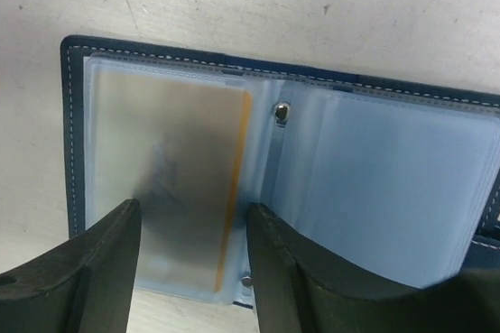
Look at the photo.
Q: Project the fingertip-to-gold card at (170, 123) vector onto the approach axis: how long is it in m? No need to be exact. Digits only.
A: 0.02
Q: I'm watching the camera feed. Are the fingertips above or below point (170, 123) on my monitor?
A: below
